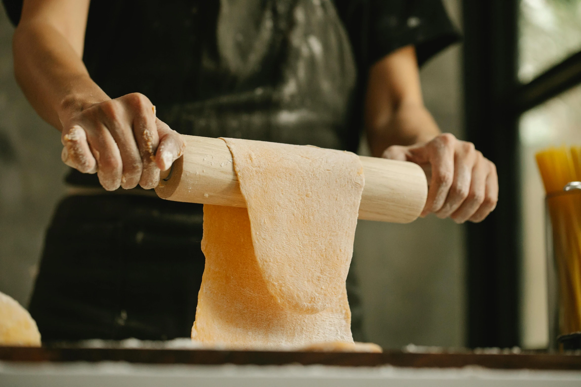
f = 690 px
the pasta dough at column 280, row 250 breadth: 13.6 cm.
